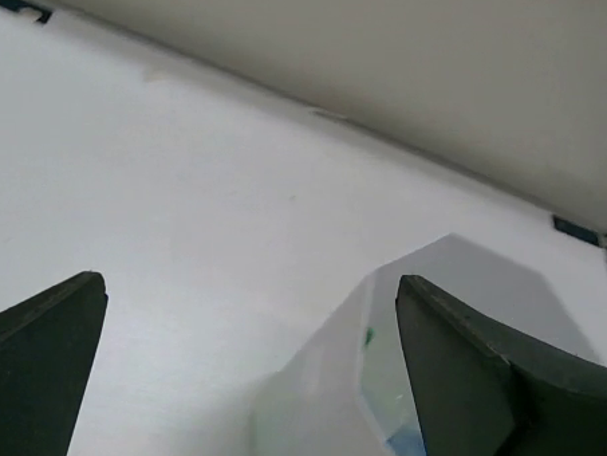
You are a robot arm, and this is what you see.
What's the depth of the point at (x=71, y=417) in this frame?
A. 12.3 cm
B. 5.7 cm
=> A. 12.3 cm
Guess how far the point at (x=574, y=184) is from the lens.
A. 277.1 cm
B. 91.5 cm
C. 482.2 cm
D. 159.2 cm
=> B. 91.5 cm
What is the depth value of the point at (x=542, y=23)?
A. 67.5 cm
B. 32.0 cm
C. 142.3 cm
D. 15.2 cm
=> A. 67.5 cm
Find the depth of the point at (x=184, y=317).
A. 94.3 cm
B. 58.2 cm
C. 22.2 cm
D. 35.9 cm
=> B. 58.2 cm
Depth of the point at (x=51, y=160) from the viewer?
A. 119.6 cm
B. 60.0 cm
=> B. 60.0 cm
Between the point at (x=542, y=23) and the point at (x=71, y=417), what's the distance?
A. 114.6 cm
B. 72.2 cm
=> B. 72.2 cm
